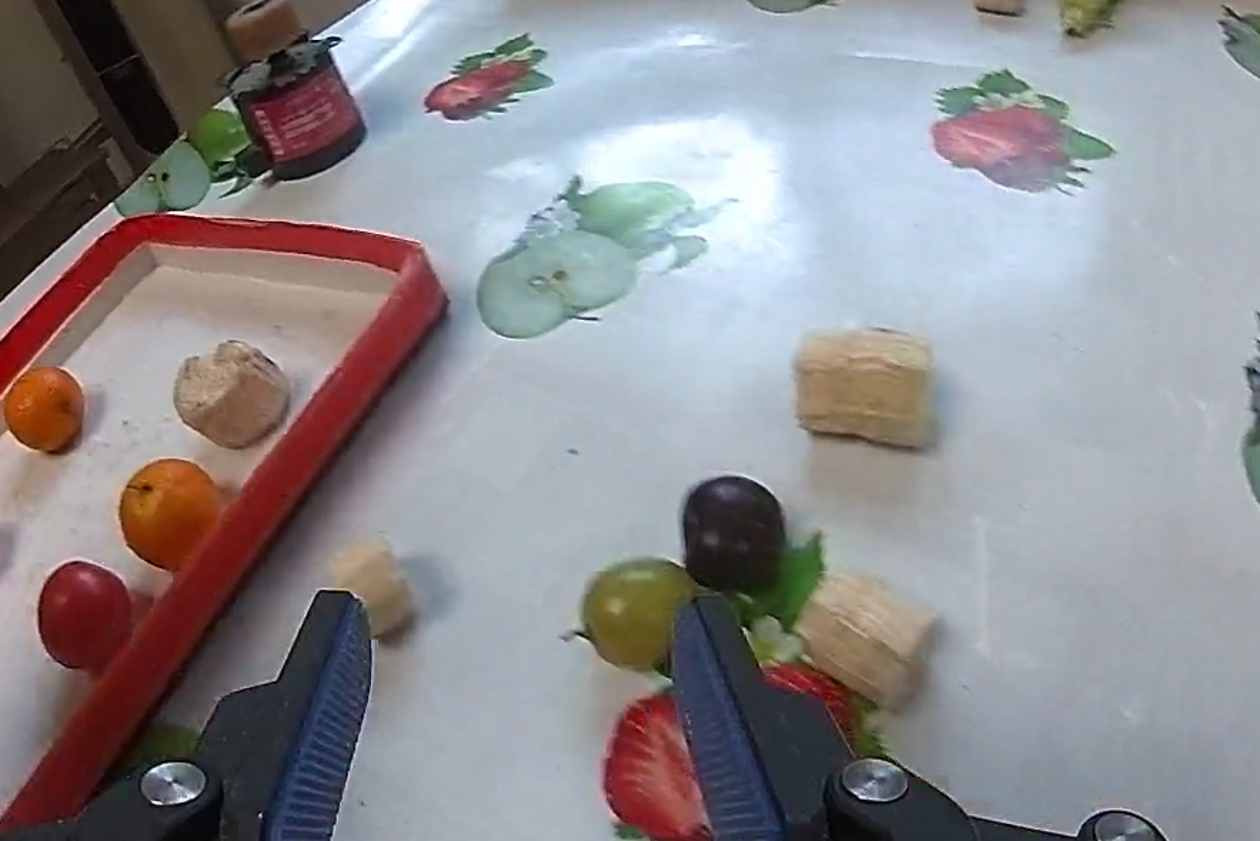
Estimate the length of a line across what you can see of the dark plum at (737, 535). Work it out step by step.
Real span ~ 2.5 cm
Edge pixels: (681, 535), (786, 535)
Apparent span = 786 - 681 = 105 px
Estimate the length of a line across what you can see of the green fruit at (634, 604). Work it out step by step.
Real span ~ 2.7 cm
Edge pixels: (612, 664), (652, 557)
Apparent span = sqrt((652 - 612)**2 + (664 - 557)**2) = 114 px
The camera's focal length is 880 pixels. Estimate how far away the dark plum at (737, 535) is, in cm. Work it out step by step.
Depth = focal length * real span / apparent span = 880 * 2.5 / 105 = 21.0 cm
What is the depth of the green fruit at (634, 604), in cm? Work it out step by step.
Depth = focal length * real span / apparent span = 880 * 2.7 / 114 = 20.8 cm
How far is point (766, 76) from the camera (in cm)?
37.4
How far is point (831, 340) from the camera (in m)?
0.221
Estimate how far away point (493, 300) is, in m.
0.317
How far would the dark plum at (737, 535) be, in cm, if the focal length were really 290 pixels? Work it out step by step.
Depth = focal length * real span / apparent span = 290 * 2.5 / 105 = 6.9 cm
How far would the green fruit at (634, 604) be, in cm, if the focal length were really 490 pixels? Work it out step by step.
Depth = focal length * real span / apparent span = 490 * 2.7 / 114 = 11.6 cm
